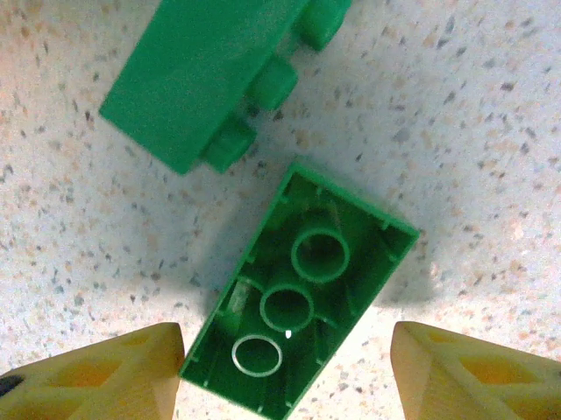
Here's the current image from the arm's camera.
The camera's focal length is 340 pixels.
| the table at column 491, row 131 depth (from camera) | 8.7 centimetres |
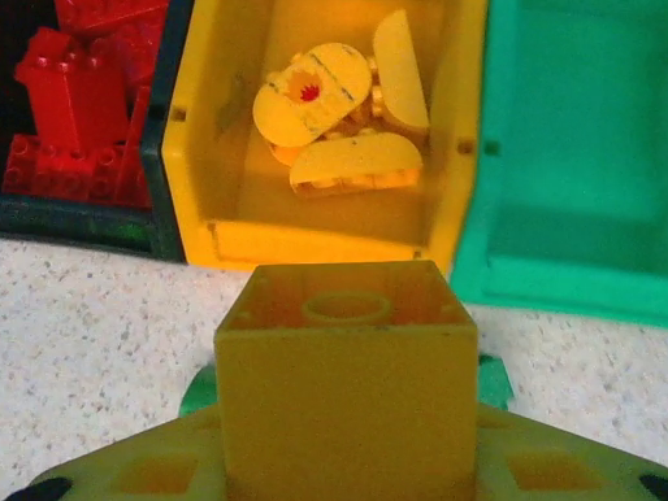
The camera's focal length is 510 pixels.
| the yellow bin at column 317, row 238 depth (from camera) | 22.6 centimetres |
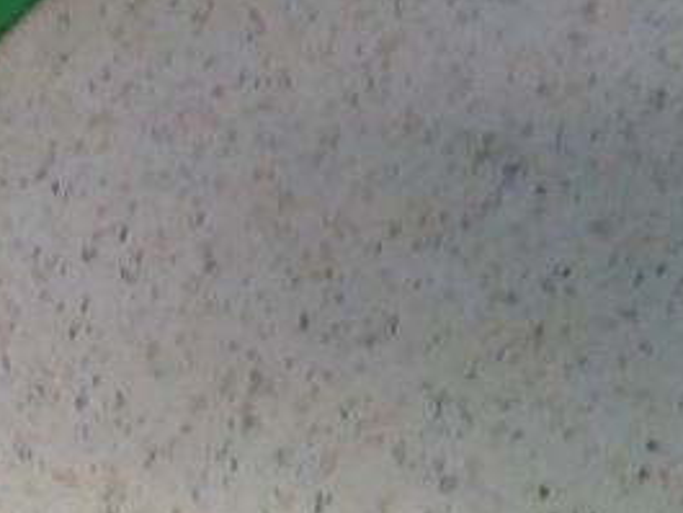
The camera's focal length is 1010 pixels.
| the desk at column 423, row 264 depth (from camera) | 21.1 centimetres |
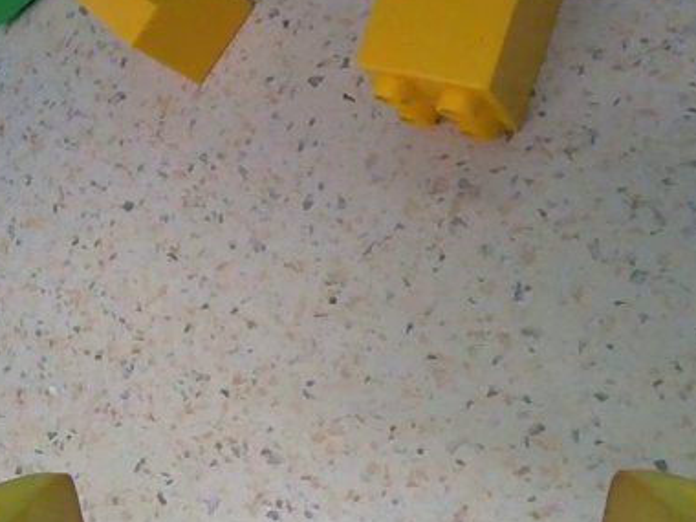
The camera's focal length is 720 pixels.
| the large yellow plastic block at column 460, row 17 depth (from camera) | 14.8 centimetres |
